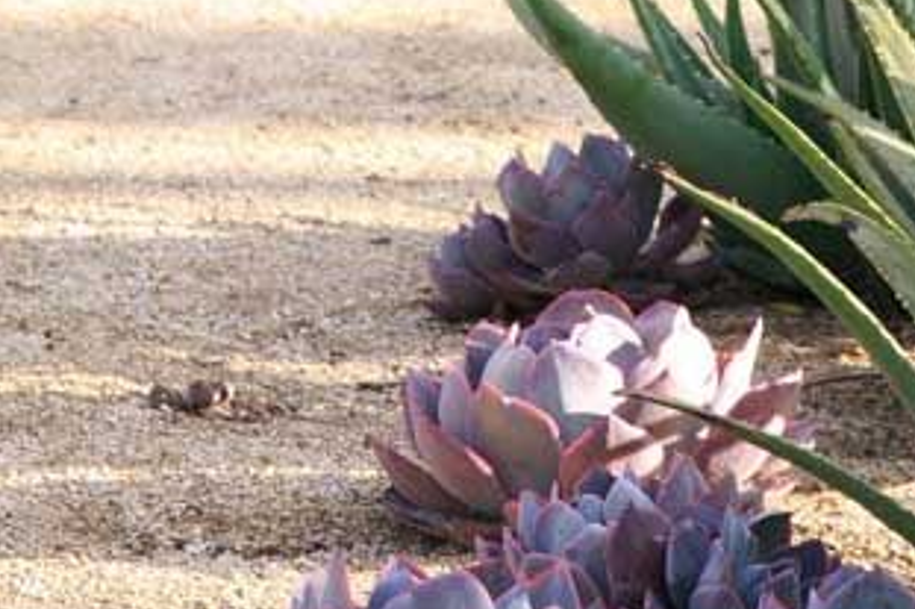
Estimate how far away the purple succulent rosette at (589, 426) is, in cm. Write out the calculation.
Endpoints: (375, 453), (799, 377)
Physical span ≈ 37.6 cm
Apparent span = √((799 - 375)² + (453 - 377)²) = 431 px
Focal length ≈ 3730 px
Depth = focal length × physical span / apparent span = 3730 × 37.6 / 431 = 325.4 cm
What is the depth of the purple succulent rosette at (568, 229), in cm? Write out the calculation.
Endpoints: (430, 258), (703, 214)
Physical span ≈ 29.7 cm
Apparent span = √((703 - 430)² + (258 - 214)²) = 277 px
Depth = focal length × physical span / apparent span = 3730 × 29.7 / 277 = 399.9 cm
